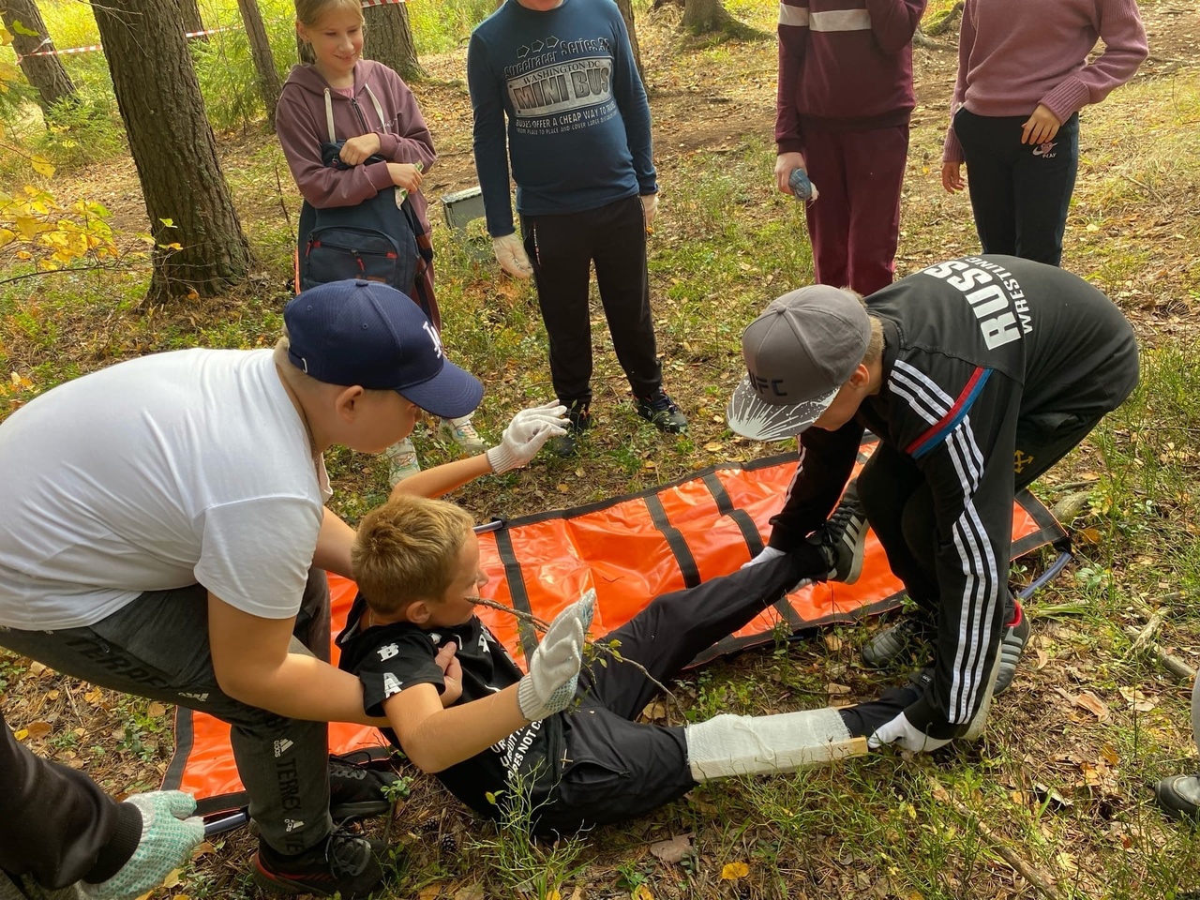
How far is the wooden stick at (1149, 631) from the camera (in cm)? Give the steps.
Opposite edges: (1163, 607), (1133, 654)
True span ≈ 16.9 cm
Apparent span = √((1163 − 1133)² + (654 − 607)²) = 56 px
Focal length ≈ 820 px
Depth = focal length × true span / apparent span = 820 × 16.9 / 56 = 247.5 cm
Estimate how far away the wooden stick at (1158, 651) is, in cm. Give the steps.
Opposite edges: (1125, 631), (1193, 677)
True span ≈ 24.2 cm
Apparent span = √((1193 − 1125)² + (677 − 631)²) = 82 px
Depth = focal length × true span / apparent span = 820 × 24.2 / 82 = 242.0 cm
